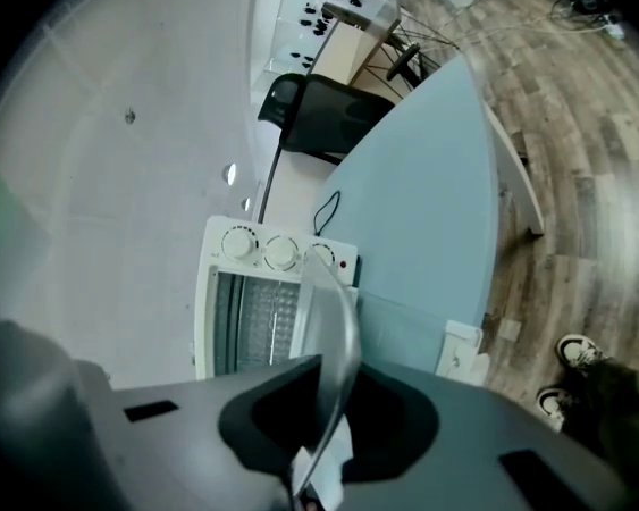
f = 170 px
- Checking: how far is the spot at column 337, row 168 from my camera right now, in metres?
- 0.643 metres
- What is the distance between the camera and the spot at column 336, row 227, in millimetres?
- 511 millimetres
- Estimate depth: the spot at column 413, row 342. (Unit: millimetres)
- 174 millimetres
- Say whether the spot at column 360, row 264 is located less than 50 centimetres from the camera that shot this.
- yes
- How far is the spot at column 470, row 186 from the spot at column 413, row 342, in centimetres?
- 19.3 centimetres
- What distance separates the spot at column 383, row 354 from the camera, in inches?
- 8.5 inches
